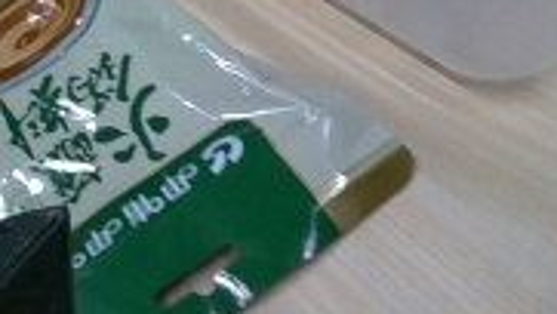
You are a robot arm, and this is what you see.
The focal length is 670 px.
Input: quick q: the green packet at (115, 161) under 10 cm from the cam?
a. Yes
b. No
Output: b
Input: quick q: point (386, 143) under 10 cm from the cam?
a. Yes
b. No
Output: b
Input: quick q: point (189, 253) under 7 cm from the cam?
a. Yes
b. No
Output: b
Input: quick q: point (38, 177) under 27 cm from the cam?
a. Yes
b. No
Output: a
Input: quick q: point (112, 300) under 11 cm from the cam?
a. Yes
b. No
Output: b
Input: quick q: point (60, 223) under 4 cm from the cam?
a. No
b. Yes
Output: a
